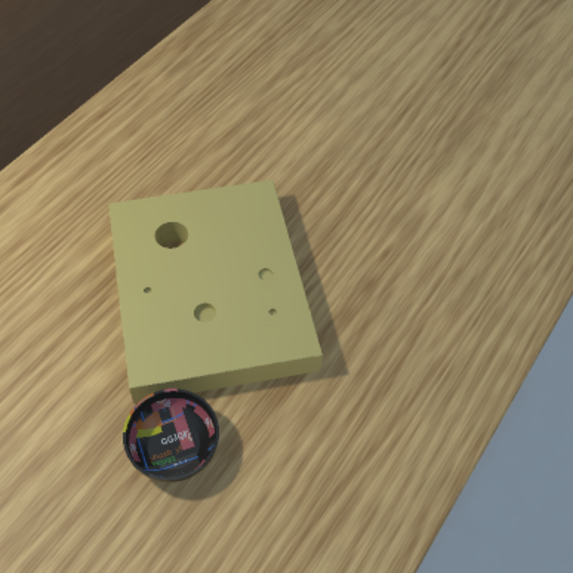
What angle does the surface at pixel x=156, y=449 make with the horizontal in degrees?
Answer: 1°
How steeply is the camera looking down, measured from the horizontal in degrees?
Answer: 56°
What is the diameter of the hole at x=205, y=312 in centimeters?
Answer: 2cm
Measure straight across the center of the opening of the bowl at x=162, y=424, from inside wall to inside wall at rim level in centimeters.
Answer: 8cm
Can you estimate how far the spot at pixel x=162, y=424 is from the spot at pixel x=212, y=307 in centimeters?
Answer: 12cm
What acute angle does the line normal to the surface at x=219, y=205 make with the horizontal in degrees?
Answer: 90°
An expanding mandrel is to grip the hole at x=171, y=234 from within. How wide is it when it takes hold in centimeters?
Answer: 3cm
